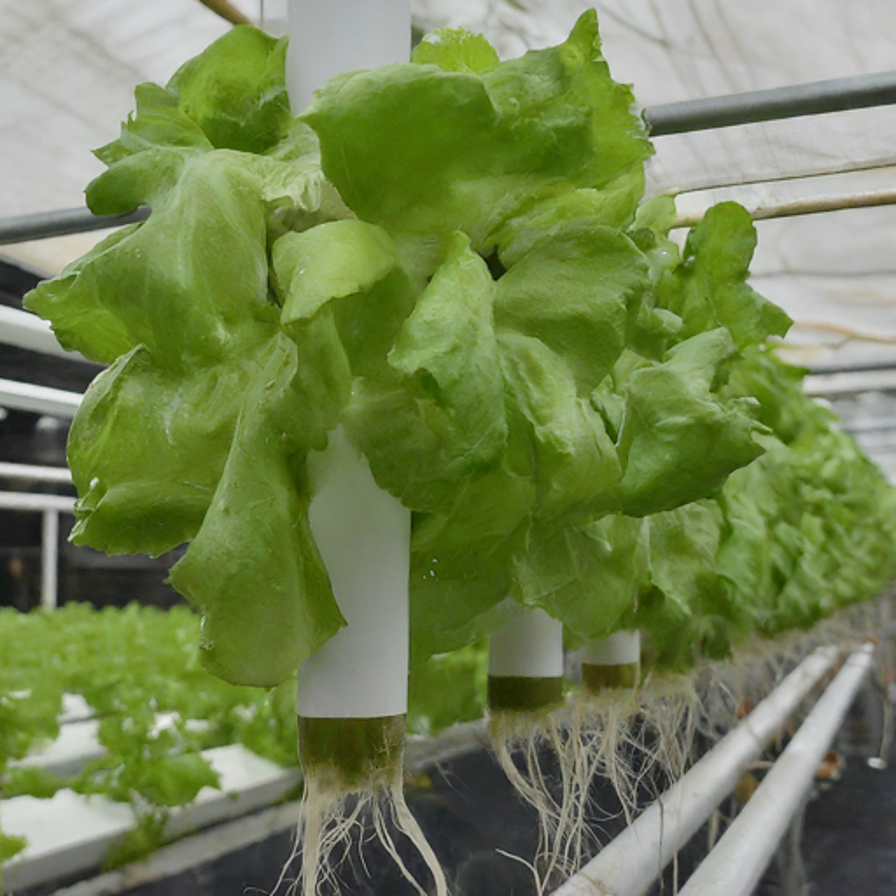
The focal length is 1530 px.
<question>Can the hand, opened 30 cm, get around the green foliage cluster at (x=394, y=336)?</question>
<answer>No</answer>
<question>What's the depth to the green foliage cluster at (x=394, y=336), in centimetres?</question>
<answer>106.0 cm</answer>
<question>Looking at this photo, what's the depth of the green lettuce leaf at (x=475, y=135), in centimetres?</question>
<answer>102.8 cm</answer>
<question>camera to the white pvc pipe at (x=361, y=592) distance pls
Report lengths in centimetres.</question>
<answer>105.0 cm</answer>
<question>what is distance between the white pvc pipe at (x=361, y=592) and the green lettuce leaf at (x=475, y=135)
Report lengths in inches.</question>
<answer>12.5 in</answer>
